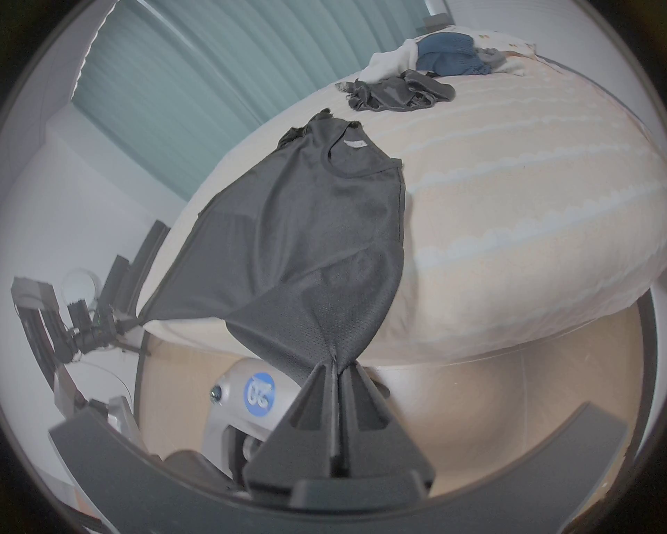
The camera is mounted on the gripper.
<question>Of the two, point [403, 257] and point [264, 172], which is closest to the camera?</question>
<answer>Point [403, 257]</answer>
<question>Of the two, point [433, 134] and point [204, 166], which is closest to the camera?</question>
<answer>Point [433, 134]</answer>
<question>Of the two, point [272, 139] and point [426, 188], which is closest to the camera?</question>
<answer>Point [426, 188]</answer>
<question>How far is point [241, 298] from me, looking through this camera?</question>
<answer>21.4 cm</answer>
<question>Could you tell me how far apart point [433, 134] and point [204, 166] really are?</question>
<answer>240.9 cm</answer>
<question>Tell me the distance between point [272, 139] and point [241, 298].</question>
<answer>62.3 cm</answer>
